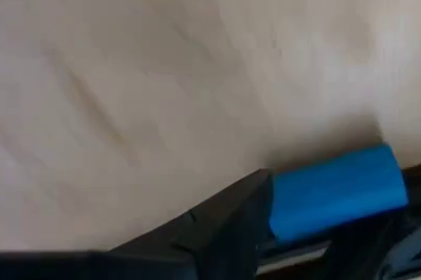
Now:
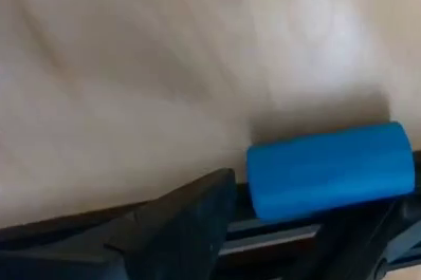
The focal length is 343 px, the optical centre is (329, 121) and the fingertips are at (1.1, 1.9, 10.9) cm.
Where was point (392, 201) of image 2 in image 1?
[390, 214]
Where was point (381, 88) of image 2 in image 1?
[369, 114]
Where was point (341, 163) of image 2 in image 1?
[338, 185]
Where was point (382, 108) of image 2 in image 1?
[373, 130]
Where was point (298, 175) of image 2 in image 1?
[304, 199]
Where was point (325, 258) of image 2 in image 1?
[334, 268]
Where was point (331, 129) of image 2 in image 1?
[331, 155]
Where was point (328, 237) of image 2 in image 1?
[337, 250]
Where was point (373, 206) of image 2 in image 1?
[375, 220]
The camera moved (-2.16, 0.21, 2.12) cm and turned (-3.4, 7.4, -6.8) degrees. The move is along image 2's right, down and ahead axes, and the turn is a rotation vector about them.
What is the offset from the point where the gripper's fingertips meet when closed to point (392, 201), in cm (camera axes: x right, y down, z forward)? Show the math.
Match in image 1: (390, 214)
Lens distortion: small
Without the rotation = (390, 214) rotated by (3.4, -7.4, 6.8) degrees = (335, 195)
Parallax in x = 335 − 392 = -57 px
Pixels from centre = 335 − 329 = 6 px
Depth = (focal length × move right − pixels from centre × move ahead) / parallax = (343 × (-2.16) − 6 × 2.12) / (-57) = (-740.88 − 12.72) / (-57) = -753.6 / (-57) = 13.2 cm
Right of the camera = (x − centre x) × depth / focal length = (392 − 329) × 13.2 / 343 = 2.4 cm
Down from the camera = (y − centre y) × depth / focal length = (201 − 121) × 13.2 / 343 = 3.1 cm
Offset = (right, down, depth) − fingertips = (2.4, 3.1, 13.2) − (1.1, 1.9, 10.9) = (1.3, 1.2, 2.3) cm
Would the fingertips close on that exact spot? no
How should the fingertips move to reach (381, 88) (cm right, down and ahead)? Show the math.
Match in image 1: (369, 114)
Lens distortion: small
Without the rotation = (369, 114) rotated by (3.4, -7.4, 6.8) degrees = (326, 96)
Parallax in x = 326 − 381 = -55 px
Pixels from centre = 326 − 329 = -3 px
Depth = (focal length × move right − pixels from centre × move ahead) / parallax = (343 × (-2.16) − (-3) × 2.12) / (-55) = (-740.88 − (-6.36)) / (-55) = -734.52 / (-55) = 13.4 cm
Right of the camera = (x − centre x) × depth / focal length = (381 − 329) × 13.4 / 343 = 2.0 cm
Down from the camera = (y − centre y) × depth / focal length = (88 − 121) × 13.4 / 343 = -1.3 cm
Offset = (right, down, depth) − fingertips = (2.0, -1.3, 13.4) − (1.1, 1.9, 10.9) = (0.9, -3.2, 2.5) cm
Would the fingertips close on that exact spot? no
